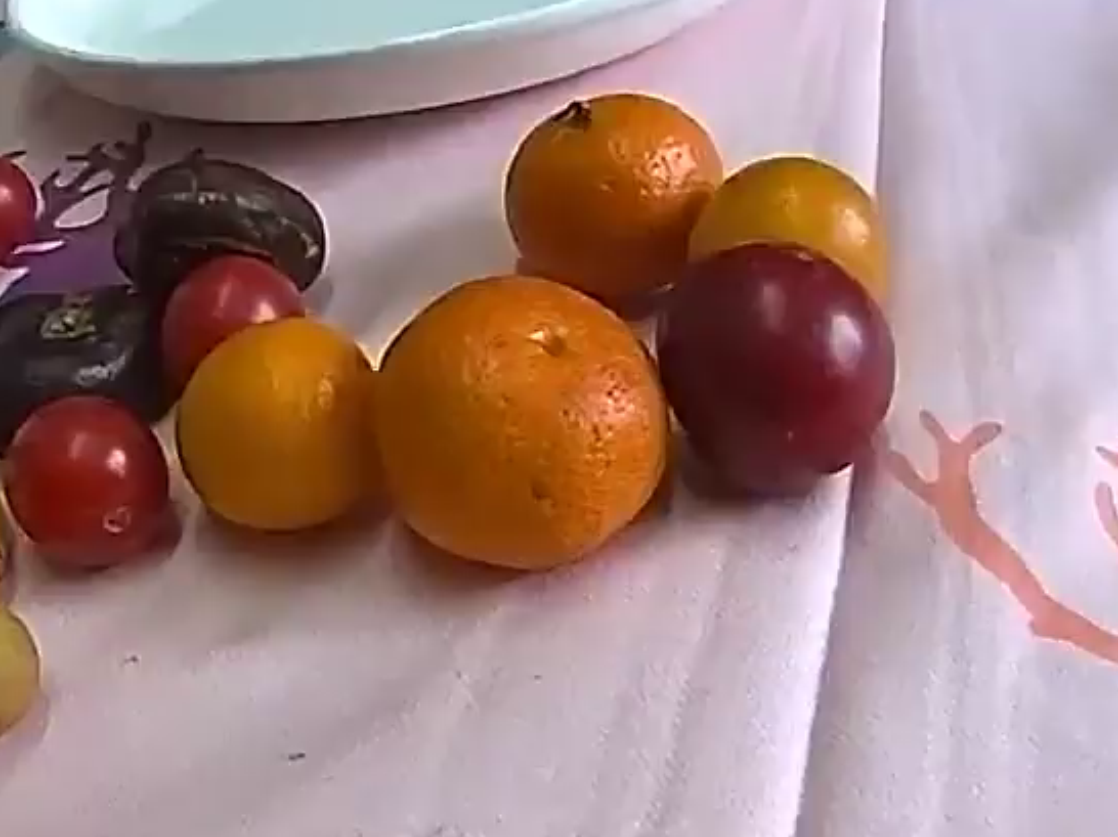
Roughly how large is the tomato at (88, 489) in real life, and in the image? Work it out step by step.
Real span ≈ 3.0 cm
Edges: (70, 397), (104, 565)
Apparent span = sqrt((104 - 70)^2 + (565 - 397)^2) = 171 px
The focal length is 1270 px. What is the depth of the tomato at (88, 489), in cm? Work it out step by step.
Depth = focal length * real span / apparent span = 1270 * 3.0 / 171 = 22.3 cm
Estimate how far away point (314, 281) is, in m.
0.269
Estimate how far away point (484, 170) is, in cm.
30.0
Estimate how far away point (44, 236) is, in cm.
31.3
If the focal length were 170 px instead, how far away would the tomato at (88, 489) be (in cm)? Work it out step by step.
Depth = focal length * real span / apparent span = 170 * 3.0 / 171 = 3.0 cm
